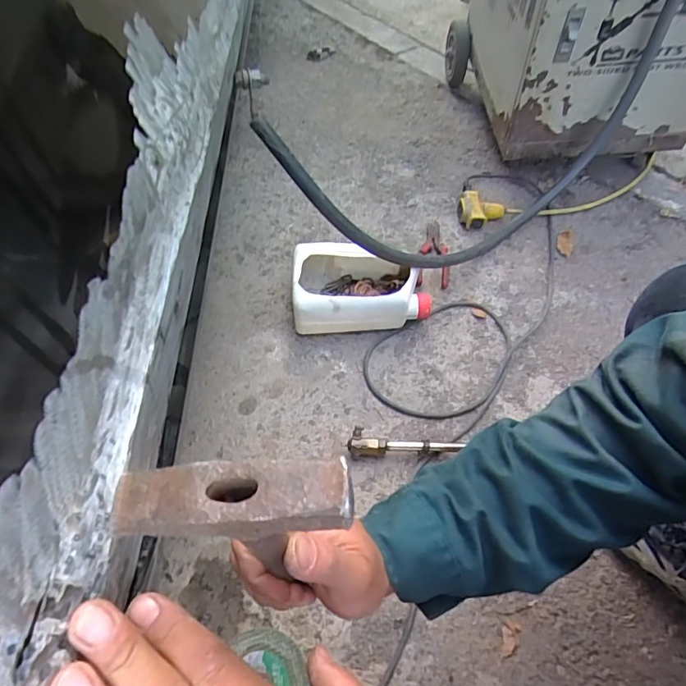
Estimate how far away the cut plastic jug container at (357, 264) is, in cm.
81.7
